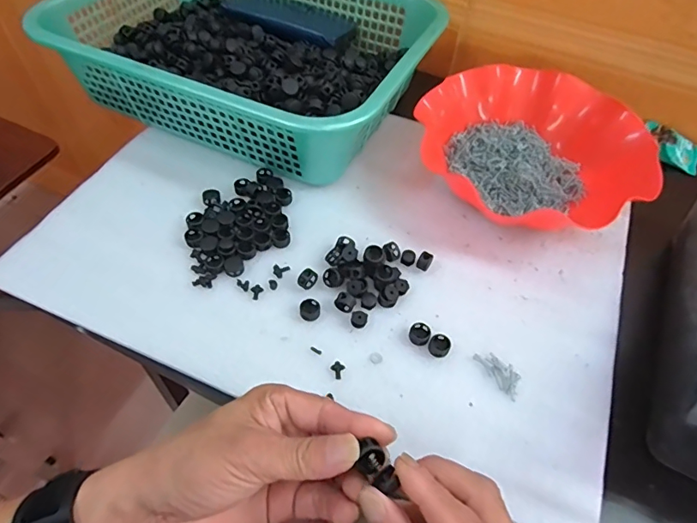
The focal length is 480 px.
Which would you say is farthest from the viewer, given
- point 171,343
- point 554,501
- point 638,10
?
point 638,10

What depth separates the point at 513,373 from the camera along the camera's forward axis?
0.384 metres

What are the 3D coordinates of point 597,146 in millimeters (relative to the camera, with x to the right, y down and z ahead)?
(259, -120, 501)

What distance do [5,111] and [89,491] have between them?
4.757 ft

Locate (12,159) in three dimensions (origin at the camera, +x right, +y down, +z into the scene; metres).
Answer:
(-0.561, -0.171, 0.807)

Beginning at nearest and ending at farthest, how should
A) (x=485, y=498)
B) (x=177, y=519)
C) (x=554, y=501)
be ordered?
(x=485, y=498), (x=177, y=519), (x=554, y=501)

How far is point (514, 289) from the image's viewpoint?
1.436ft

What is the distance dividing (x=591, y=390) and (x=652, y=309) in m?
0.135

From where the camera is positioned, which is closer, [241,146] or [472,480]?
[472,480]

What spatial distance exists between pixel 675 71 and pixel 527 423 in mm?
440

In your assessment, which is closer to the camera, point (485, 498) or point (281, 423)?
point (485, 498)

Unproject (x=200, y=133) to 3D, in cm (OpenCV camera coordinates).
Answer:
(-15.7, -13.5, 51.0)

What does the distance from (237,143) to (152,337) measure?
0.711ft

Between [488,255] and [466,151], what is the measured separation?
125 mm

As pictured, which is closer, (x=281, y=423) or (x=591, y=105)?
(x=281, y=423)

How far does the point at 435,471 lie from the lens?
9.77 inches

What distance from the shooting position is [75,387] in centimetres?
121.6

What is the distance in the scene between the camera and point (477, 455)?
34.7cm

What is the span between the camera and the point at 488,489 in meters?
0.240

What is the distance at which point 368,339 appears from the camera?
40.1 centimetres

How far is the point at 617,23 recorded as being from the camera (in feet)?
1.745

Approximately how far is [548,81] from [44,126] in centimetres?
139.6

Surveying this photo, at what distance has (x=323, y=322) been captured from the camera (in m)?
0.408
